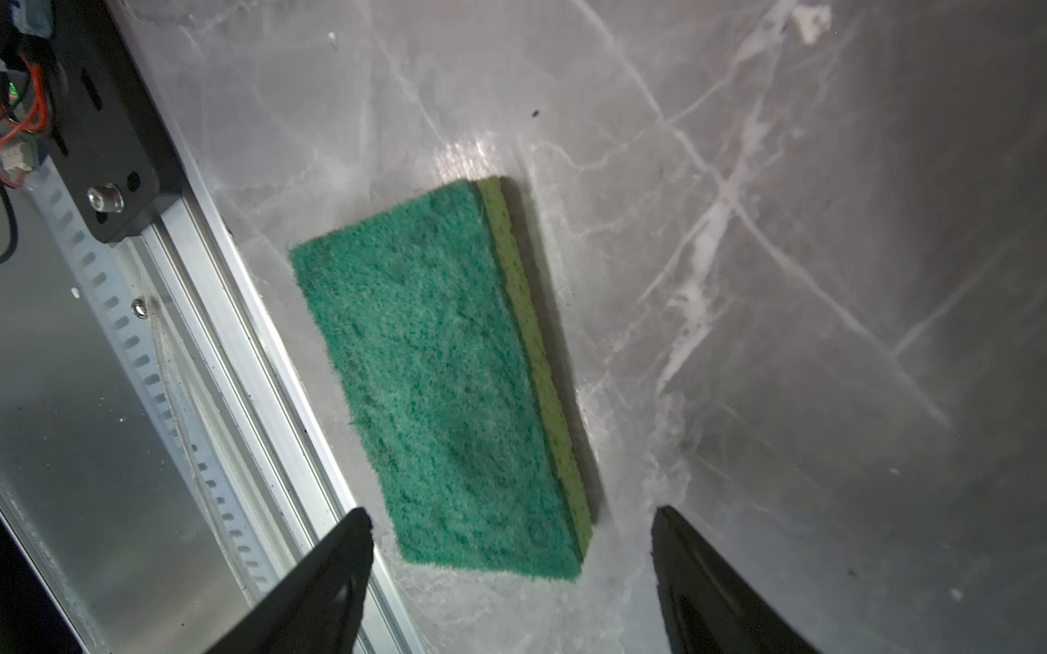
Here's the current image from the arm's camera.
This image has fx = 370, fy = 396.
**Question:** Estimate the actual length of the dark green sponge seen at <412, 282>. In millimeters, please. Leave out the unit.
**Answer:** 113

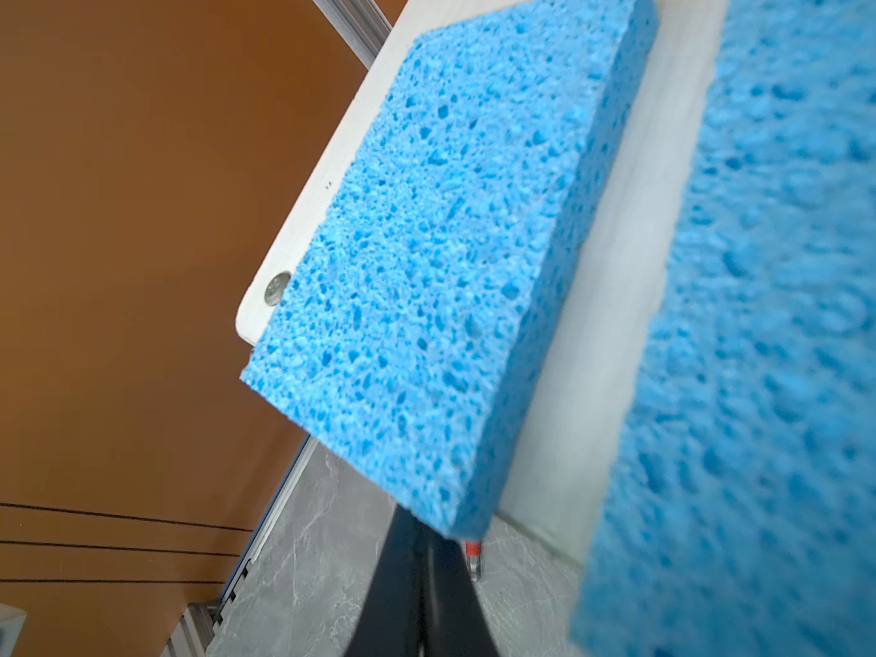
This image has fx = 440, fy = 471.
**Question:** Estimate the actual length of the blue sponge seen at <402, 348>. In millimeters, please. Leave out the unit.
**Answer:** 118

